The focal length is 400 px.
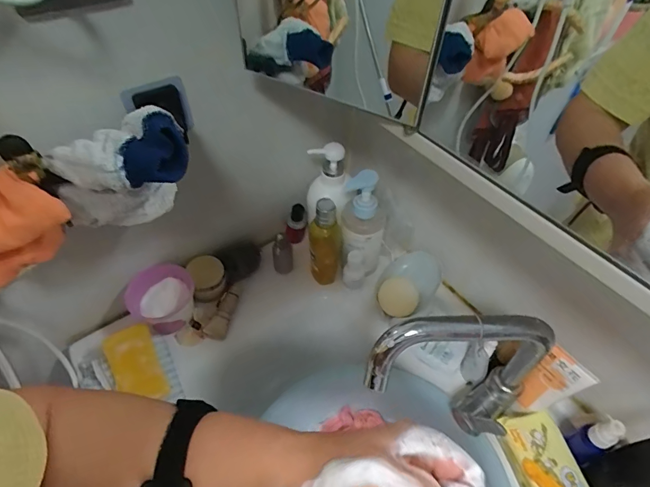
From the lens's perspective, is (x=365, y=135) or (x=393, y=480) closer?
(x=393, y=480)

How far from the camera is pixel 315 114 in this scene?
54.1 cm

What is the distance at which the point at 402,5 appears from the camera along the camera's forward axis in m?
0.636

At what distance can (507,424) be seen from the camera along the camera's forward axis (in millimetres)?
476

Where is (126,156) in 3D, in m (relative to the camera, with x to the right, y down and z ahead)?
(-0.175, -0.076, 0.349)

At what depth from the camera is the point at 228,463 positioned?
0.835 feet

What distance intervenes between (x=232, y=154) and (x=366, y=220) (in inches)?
8.12

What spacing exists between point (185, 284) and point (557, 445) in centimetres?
51.8

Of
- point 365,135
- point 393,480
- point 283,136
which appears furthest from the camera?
point 365,135

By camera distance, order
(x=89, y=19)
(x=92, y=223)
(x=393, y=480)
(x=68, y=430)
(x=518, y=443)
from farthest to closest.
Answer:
(x=518, y=443) > (x=92, y=223) > (x=89, y=19) > (x=68, y=430) > (x=393, y=480)

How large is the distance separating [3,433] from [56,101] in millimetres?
311

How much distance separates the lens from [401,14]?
0.647 m

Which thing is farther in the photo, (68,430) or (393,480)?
(68,430)

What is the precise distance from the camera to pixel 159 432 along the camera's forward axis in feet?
0.882

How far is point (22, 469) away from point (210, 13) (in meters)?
0.398

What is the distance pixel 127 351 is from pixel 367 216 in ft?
1.213

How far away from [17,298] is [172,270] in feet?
0.589

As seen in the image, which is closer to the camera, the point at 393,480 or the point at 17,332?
the point at 393,480

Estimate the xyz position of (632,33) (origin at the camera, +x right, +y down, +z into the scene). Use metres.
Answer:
(0.401, -0.274, 0.516)

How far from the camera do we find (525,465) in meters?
0.444

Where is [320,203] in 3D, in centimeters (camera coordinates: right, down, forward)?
(-0.6, -5.5, 53.8)

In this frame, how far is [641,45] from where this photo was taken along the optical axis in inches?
19.52

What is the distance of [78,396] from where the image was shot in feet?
0.936
